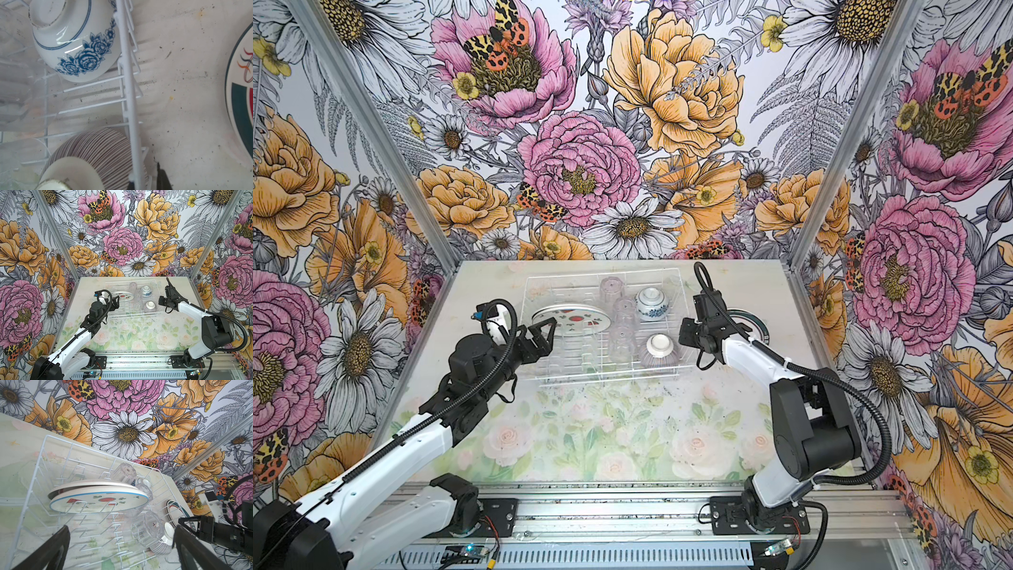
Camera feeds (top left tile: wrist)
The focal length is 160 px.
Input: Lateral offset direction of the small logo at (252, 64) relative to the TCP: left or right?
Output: right
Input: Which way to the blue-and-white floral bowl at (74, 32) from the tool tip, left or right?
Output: left
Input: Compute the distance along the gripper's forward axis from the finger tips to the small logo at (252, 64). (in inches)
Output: 3.3 inches
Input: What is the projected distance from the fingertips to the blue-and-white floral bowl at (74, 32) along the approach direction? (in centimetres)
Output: 9.4 centimetres
